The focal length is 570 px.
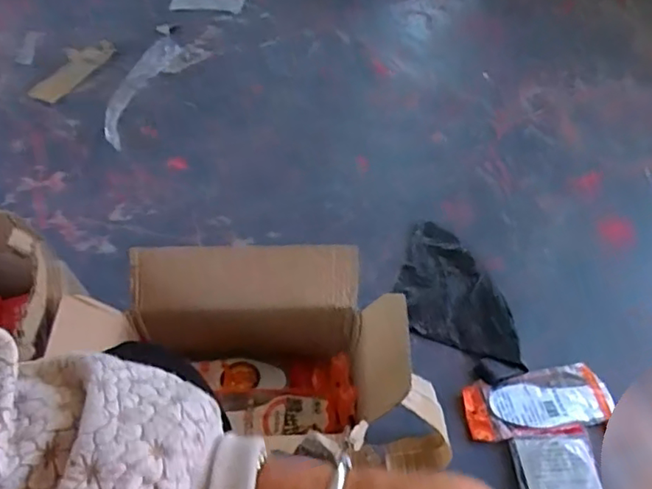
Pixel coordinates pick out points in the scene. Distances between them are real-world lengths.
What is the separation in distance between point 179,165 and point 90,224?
0.20 meters

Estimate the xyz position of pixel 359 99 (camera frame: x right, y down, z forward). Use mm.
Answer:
(81, -348, 1367)

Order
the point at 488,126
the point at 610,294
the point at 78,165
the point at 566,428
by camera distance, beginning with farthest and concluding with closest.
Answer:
1. the point at 488,126
2. the point at 78,165
3. the point at 610,294
4. the point at 566,428

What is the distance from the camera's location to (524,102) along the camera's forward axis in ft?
4.29

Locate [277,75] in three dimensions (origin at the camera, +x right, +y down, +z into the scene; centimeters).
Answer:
(-11.7, -40.9, 138.6)

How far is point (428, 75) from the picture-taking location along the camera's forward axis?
4.625ft

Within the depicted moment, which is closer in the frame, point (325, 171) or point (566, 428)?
point (566, 428)

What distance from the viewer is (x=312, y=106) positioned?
1335mm

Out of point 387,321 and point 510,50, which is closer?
point 387,321

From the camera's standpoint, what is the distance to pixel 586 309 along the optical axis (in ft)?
3.12

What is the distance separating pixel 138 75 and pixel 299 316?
0.81 m

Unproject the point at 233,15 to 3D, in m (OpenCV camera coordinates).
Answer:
(-0.242, -0.604, 1.513)

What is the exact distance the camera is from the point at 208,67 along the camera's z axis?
1.34 metres

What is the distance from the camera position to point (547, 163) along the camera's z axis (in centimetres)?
118.2

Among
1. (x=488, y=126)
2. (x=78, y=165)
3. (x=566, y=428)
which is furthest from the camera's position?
(x=488, y=126)

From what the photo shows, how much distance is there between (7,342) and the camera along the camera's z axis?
30.2cm

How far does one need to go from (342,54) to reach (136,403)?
1301 millimetres

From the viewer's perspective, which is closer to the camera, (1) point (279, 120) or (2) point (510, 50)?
(1) point (279, 120)

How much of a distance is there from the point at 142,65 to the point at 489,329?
93.7 centimetres

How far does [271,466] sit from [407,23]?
58.29 inches

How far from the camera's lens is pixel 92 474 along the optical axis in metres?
0.26

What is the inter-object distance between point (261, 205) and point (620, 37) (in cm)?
110.4

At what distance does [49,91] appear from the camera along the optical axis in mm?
1278
